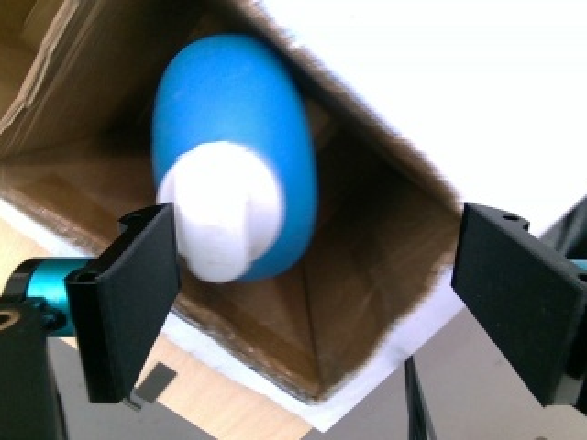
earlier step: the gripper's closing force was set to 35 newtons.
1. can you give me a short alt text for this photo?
a gripper's view down into a cardboard box holding a blue bottle with a white cap.
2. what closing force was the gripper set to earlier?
it was set to 35 newtons.
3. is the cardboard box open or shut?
open
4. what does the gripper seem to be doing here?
picking from or packing a box
5. i need the depth for point (17, 123)
127 millimeters.
